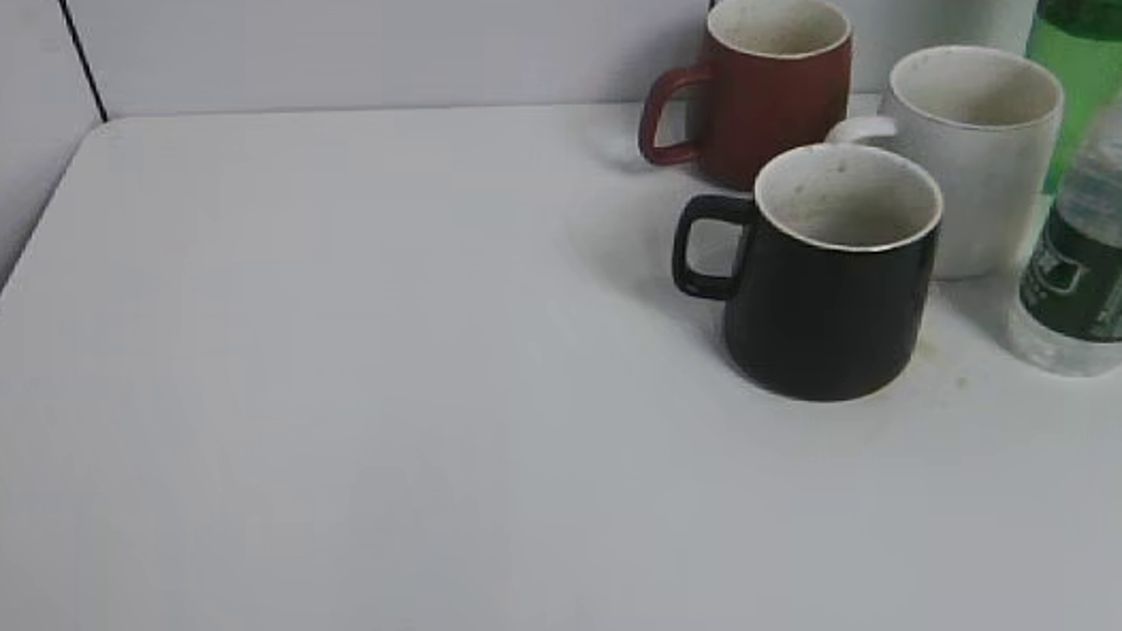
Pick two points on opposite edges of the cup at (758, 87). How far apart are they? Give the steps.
Physical span ≈ 8.9 cm
Edge pixels: (689, 67), (842, 112)
Span in pixels = √((842 - 689)² + (112 - 67)²) = 159 px
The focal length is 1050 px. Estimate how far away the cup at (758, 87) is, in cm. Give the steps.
Distance from the camera = focal length × physical span / span in pixels = 1050 × 8.9 / 159 = 58.8 cm
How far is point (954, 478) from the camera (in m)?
0.452
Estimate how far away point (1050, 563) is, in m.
0.419
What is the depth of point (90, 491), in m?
0.463
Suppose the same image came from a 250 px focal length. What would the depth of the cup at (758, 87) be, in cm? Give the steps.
Distance from the camera = focal length × physical span / span in pixels = 250 × 8.9 / 159 = 14.0 cm
